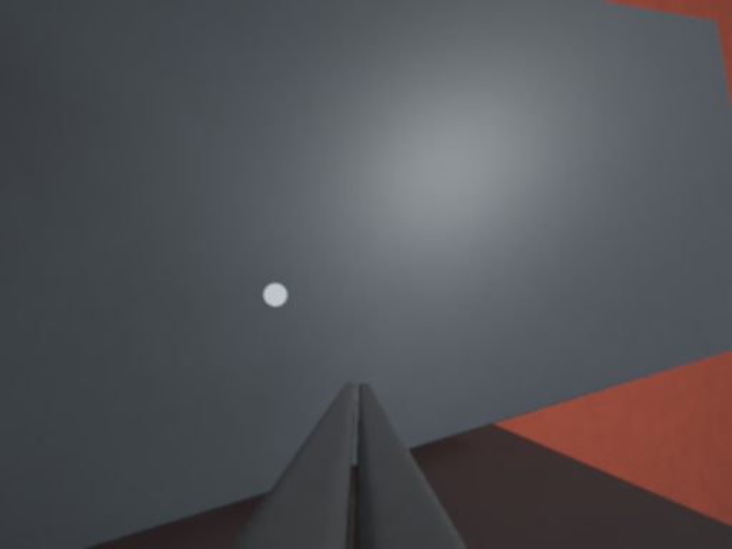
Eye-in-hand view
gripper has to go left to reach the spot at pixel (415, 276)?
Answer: no
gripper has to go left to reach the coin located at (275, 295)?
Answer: yes
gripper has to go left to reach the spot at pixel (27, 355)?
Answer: yes
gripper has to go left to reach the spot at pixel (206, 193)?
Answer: yes
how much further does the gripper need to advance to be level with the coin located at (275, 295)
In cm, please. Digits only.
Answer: 22.4
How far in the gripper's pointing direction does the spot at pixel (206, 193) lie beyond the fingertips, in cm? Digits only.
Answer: 22.3
